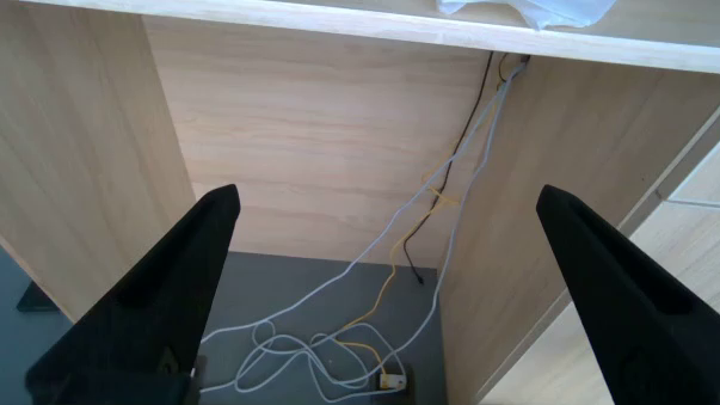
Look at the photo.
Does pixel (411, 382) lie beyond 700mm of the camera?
yes

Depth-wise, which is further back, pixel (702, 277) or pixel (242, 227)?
pixel (242, 227)

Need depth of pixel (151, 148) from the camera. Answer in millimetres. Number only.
907

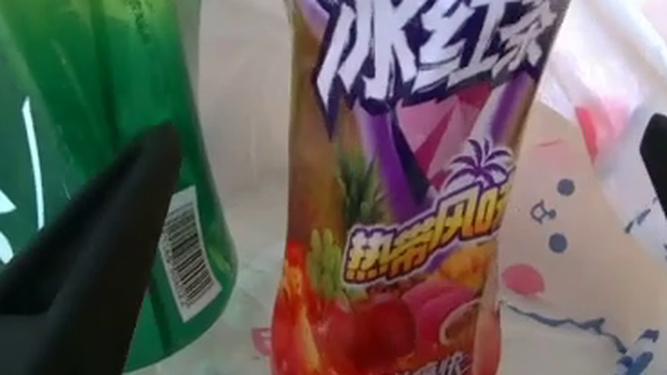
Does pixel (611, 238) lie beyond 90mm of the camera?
yes

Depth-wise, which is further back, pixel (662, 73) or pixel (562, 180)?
pixel (562, 180)

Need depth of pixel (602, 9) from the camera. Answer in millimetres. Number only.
185

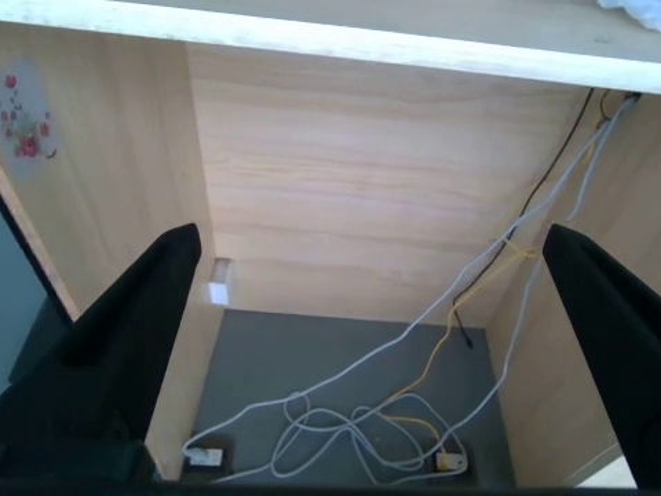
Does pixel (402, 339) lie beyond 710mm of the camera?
yes

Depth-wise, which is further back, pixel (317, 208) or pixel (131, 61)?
pixel (317, 208)

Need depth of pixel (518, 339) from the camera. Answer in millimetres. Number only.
1125

